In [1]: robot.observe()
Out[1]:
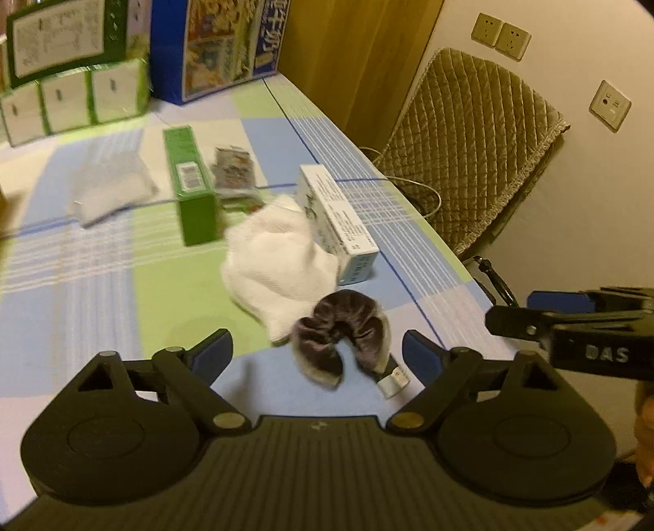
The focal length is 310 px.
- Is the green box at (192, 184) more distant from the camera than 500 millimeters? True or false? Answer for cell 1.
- False.
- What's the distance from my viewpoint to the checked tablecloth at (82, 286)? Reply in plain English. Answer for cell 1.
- Estimated at 194 millimeters.
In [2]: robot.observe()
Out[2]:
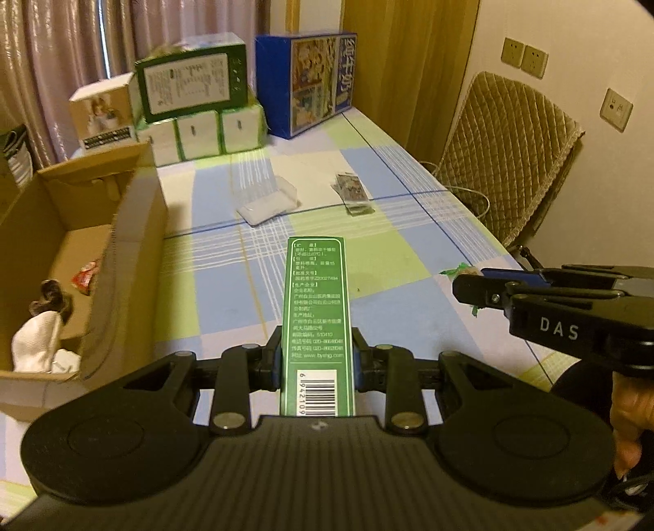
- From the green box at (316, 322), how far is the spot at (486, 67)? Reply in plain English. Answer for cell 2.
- About 1097 millimeters, straight-line.
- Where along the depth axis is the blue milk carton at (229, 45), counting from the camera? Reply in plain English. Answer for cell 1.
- The blue milk carton at (229, 45) sits about 421 millimeters away.
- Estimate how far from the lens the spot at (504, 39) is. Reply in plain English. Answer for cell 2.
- It's about 653 millimeters away.
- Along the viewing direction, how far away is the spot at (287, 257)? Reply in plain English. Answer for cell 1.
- The spot at (287, 257) sits about 212 millimeters away.
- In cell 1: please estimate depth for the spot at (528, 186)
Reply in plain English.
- 607 millimeters.
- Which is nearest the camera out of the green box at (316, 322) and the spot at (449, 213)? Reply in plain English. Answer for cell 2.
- The green box at (316, 322), I think.
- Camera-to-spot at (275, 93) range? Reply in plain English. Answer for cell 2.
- 564 millimeters.
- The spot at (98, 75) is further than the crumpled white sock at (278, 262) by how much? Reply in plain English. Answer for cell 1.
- It's 77 millimeters farther away.
